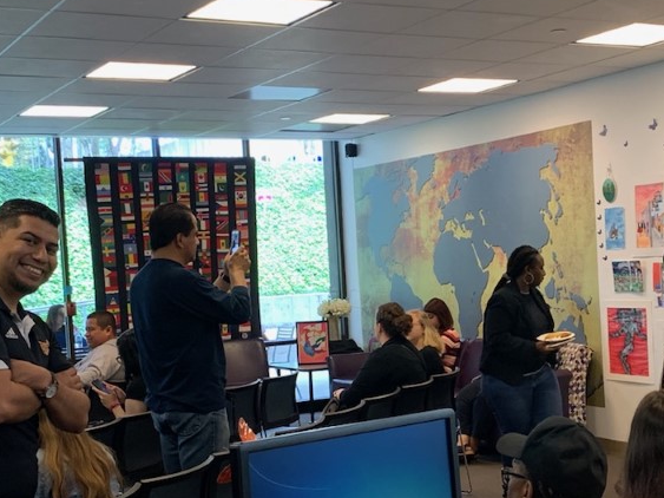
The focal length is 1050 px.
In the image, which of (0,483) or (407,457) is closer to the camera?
(407,457)

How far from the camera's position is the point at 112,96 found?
25.9 feet

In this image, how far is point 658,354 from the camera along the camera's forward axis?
7.55 m

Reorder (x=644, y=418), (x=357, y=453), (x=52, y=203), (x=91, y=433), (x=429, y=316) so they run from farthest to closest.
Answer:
(x=52, y=203)
(x=429, y=316)
(x=91, y=433)
(x=644, y=418)
(x=357, y=453)

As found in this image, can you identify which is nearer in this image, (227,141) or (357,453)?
(357,453)

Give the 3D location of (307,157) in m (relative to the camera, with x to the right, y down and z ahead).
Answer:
(-0.26, -0.98, 11.57)

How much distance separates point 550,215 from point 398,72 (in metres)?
2.03

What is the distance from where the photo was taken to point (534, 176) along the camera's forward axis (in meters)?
8.79

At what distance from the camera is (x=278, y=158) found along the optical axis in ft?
37.5

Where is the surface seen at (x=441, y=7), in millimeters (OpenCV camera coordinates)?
(577, -1251, 5558)

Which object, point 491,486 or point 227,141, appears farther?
point 227,141

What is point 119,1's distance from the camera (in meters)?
5.15

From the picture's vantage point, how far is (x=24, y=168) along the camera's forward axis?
1016cm

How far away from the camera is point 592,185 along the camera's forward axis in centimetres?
814

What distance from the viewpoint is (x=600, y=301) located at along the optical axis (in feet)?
26.7

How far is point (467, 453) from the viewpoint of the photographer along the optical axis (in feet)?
24.1

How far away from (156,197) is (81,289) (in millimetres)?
1175

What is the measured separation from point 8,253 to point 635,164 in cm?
582

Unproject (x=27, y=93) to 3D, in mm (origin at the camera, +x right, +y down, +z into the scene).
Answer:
(-2121, -1075, 7648)

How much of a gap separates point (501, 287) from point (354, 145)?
5447mm

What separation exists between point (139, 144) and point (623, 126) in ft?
16.2

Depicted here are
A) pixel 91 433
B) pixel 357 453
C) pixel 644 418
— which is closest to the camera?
pixel 357 453

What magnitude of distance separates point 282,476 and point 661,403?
50.7 inches
